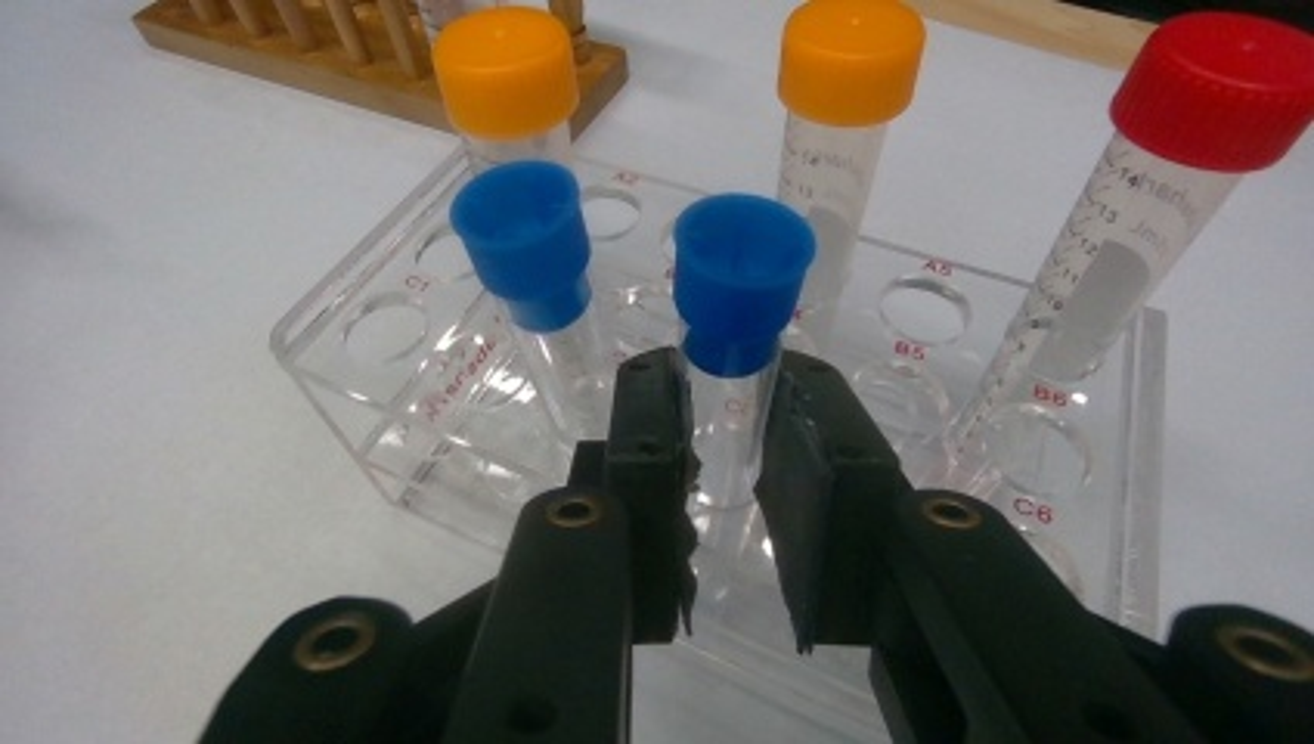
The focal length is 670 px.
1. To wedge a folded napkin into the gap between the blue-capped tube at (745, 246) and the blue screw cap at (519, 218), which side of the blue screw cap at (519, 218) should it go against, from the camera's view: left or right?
right
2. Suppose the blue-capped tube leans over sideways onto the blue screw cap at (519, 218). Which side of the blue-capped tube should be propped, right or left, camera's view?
left
